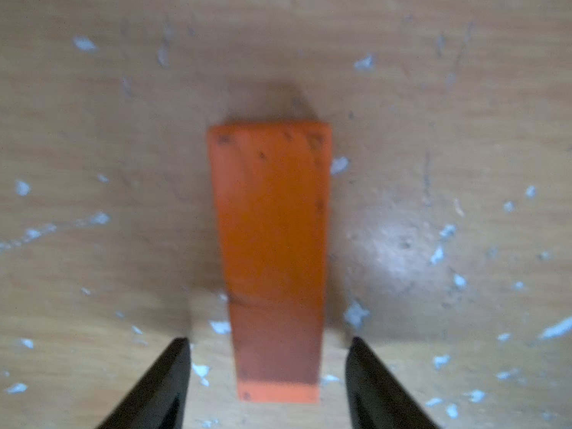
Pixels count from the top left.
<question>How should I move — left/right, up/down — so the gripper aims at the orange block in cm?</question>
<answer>0 cm right, 3 cm up</answer>
